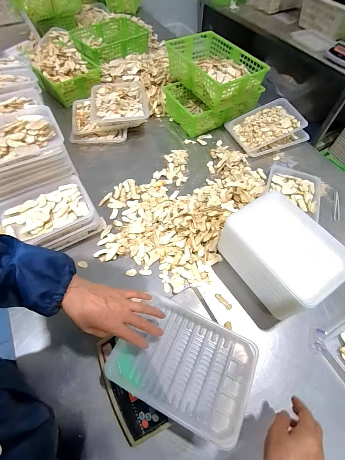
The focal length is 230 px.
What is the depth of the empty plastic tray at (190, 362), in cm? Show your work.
Endpoints: (118, 339), (244, 413)
True size ≈ 26.1 cm
Apparent size = √((244 - 118)² + (413 - 339)²) = 146 px
Distance from the camera = focal length · true size / apparent size = 230 · 26.1 / 146 = 41.1 cm
